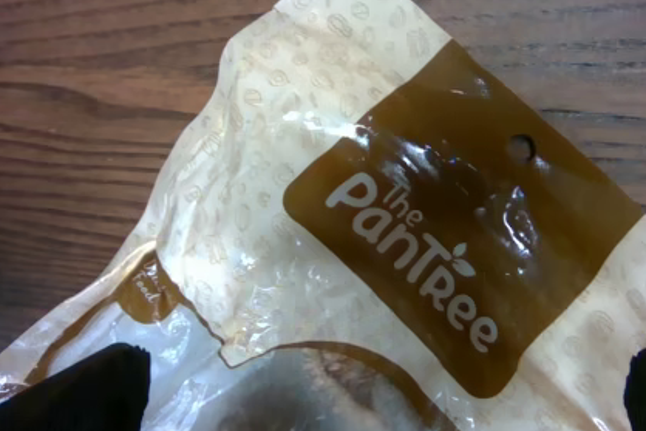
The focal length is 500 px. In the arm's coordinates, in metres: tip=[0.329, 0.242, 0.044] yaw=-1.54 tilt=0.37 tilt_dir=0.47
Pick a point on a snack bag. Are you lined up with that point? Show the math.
Snack bag: at (391, 283)
Going straight down, the gripper lands at: (415, 302)
Offset right in the picture ≈ -0.006 m
Offset up in the picture ≈ 0.005 m
Picture right, in the arm's axes = (cos(yaw), sin(yaw)) = (cos(-1.54), sin(-1.54)) = (0.031, -1.000)
Picture up, in the arm's axes = (-sin(yaw), cos(yaw)) = (1.000, 0.031)
Move = offset right · picture right + offset up · picture up = -0.006 · (0.031, -1.000) + 0.005 · (1.000, 0.031) = (0.005, 0.006) m
Target = tip + move = (0.329, 0.242) + (0.005, 0.006) = (0.334, 0.248) m
Distance to move = √(0.005² + 0.006²) = 0.008 m
Lined up (within 0.02 m)? 0.008 < 0.02, so yes
